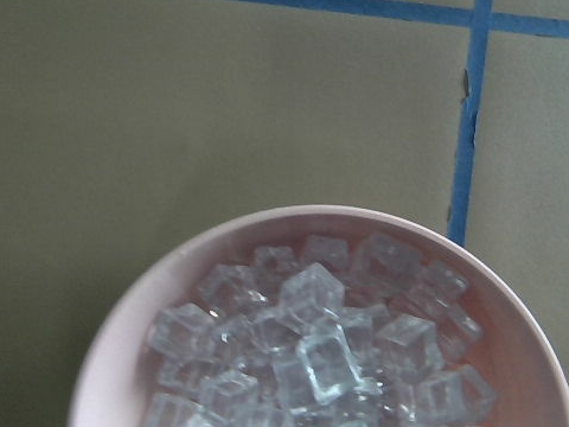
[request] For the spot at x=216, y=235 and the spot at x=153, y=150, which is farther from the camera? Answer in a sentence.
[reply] The spot at x=153, y=150 lies farther out.
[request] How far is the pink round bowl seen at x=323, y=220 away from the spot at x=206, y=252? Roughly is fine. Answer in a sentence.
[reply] It's about 2 inches.
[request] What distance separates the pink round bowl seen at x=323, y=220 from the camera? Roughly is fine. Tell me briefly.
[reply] Around 9 inches.
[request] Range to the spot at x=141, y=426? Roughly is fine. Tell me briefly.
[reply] About 11 inches.
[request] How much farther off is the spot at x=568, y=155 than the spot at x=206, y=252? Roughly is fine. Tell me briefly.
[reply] Just about 3 inches.
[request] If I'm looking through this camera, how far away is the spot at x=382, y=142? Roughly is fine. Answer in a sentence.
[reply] That's 12 inches.
